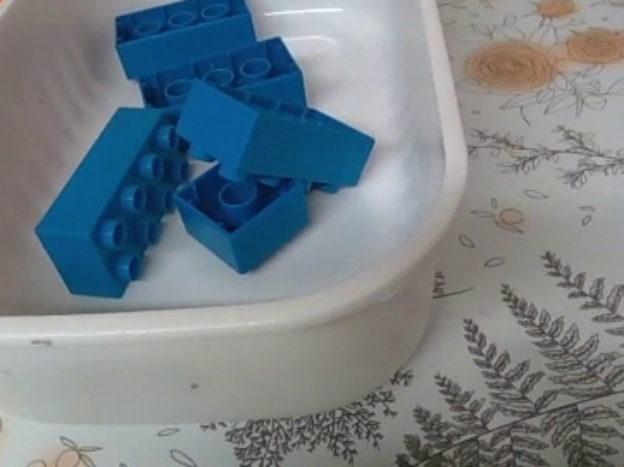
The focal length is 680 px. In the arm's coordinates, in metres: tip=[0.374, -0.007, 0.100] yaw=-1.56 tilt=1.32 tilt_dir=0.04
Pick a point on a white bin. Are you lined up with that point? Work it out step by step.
White bin: at (324, 309)
Where the gripper would land, going straight down: below the image
Offset right in the image ~ -0.001 m
Offset up in the image ~ 0.038 m
Image right, in the arm's axes = (cos(yaw), sin(yaw)) = (cos(-1.56), sin(-1.56)) = (0.011, -1.000)
Image up, in the arm's axes = (-sin(yaw), cos(yaw)) = (1.000, 0.011)
Move = offset right * image right + offset up * image up = -0.001 * (0.011, -1.000) + 0.038 * (1.000, 0.011) = (0.038, 0.001) m
Target = tip + move = (0.374, -0.007) + (0.038, 0.001) = (0.412, -0.006) m
Distance to move = sqrt(0.038**2 + 0.001**2) = 0.038 m
Lined up (within 0.02 m)? 0.038 >= 0.02, so no
